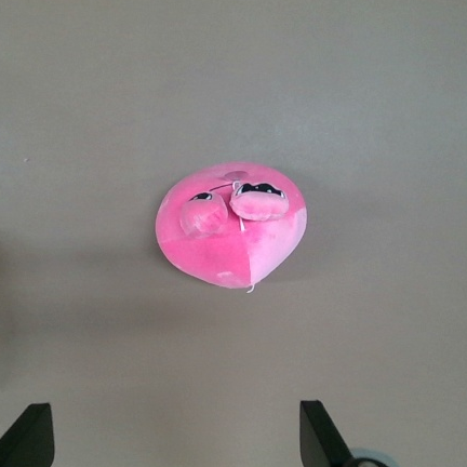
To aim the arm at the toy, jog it 0.042 meters right and 0.060 meters up.
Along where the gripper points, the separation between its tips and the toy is 0.284 meters.
